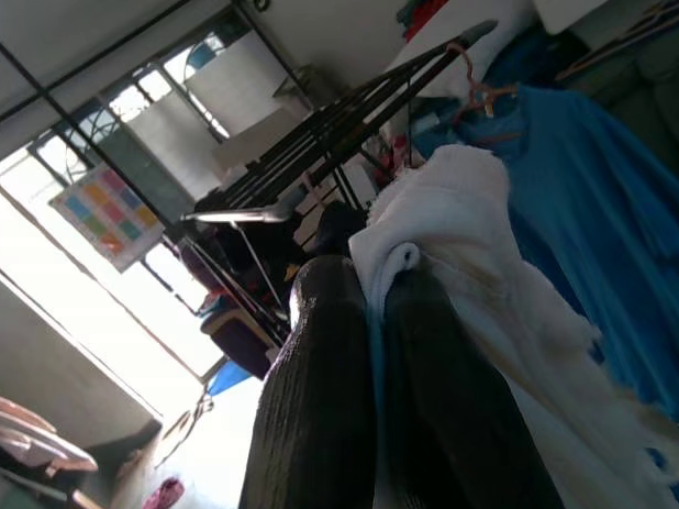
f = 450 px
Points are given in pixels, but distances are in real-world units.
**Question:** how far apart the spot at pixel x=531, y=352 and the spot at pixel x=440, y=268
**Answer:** about 0.036 meters

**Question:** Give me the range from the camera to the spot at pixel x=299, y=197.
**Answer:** about 0.642 meters

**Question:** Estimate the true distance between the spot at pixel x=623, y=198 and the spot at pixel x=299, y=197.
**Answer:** about 0.497 meters

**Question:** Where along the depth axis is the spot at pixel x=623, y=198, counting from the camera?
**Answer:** about 0.677 meters

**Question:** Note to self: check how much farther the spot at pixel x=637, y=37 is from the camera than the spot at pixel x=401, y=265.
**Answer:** about 0.850 meters

